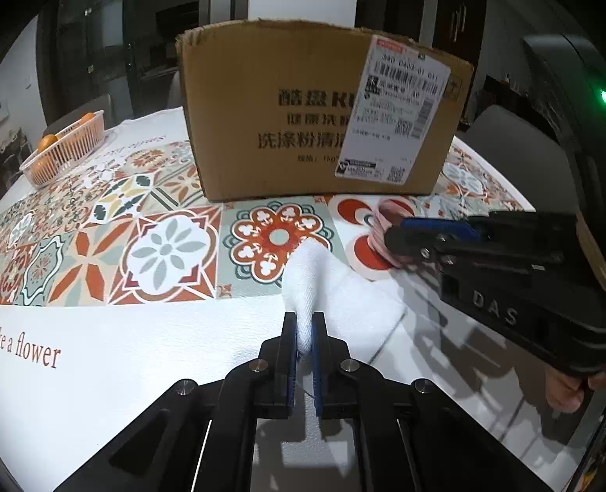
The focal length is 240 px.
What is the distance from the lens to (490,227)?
0.117 meters

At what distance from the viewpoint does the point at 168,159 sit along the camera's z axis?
0.274 metres

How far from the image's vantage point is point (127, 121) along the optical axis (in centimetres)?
47.1

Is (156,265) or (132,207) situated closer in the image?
(156,265)

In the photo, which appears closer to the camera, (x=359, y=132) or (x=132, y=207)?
(x=359, y=132)

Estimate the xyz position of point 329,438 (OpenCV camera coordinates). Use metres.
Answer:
(0.013, 0.094, 0.089)

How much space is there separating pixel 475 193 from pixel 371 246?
212mm

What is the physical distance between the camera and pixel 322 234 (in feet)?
0.605

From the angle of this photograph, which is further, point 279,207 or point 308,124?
point 279,207

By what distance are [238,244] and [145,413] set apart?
0.136 m

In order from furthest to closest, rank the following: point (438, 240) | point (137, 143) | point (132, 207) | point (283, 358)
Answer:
point (137, 143) > point (132, 207) > point (438, 240) > point (283, 358)

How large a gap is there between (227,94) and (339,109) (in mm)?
81

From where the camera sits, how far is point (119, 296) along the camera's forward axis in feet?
0.441

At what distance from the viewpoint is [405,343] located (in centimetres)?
12.6

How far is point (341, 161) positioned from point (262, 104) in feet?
0.263

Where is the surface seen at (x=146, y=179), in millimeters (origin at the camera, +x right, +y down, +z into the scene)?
(-190, -84, 241)

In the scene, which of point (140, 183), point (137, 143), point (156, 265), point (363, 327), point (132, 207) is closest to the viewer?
point (363, 327)

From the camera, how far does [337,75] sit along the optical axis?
0.135 m

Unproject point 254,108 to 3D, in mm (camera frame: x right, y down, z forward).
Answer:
(-34, -97, 147)

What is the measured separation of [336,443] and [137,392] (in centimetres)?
11.2

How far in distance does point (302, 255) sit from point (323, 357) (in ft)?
0.271

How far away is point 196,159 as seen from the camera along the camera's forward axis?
0.171 m

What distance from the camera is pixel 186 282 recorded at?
5.82 inches
